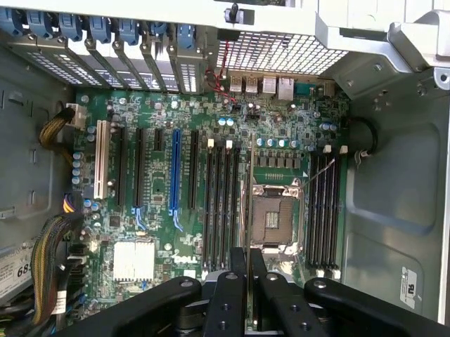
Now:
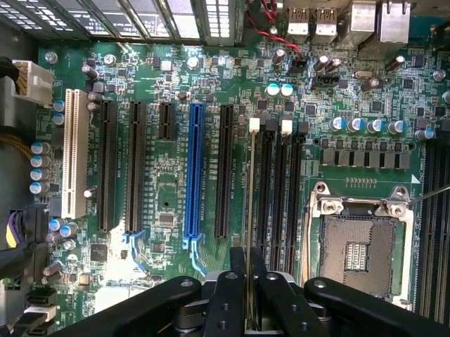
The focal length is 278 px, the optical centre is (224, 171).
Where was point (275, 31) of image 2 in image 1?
[223, 88]
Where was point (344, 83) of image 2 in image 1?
[264, 118]
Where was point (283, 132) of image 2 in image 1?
[227, 147]
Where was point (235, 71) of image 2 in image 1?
[200, 110]
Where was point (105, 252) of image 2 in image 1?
[118, 220]
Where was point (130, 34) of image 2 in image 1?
[135, 85]
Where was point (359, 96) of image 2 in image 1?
[273, 126]
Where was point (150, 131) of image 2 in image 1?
[147, 145]
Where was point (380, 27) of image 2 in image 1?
[278, 91]
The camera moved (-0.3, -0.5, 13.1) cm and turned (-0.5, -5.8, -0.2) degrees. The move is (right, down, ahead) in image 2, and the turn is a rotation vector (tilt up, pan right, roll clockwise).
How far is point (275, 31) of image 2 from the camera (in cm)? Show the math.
Match in image 1: (223, 88)
Lens distortion: small
Corrected for the turn = (223, 88) rotated by (0.5, 5.8, 0.2) degrees = (252, 85)
Shift in y = 85 - 31 = 54 px
Pixels from centre = 85 - 171 = -86 px
Depth = (focal length · move down - pixels from centre · move ahead) / shift = (278 · (-0.5) - (-86) · 13.1) / 54 = (-139 - (-1126.6)) / 54 = 987.6 / 54 = 18.3 cm
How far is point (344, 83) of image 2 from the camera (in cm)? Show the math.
Match in image 1: (264, 118)
Lens distortion: small
Corrected for the turn = (264, 118) rotated by (0.5, 5.8, 0.2) degrees = (294, 115)
Shift in x = 294 - 344 = -50 px
Pixels from centre = 294 - 224 = 70 px
Depth = (focal length · move right - pixels from centre · move ahead) / shift = (278 · (-0.3) - 70 · 13.1) / (-50) = (-83.4 - 917) / (-50) = -1000.4 / (-50) = 20.0 cm
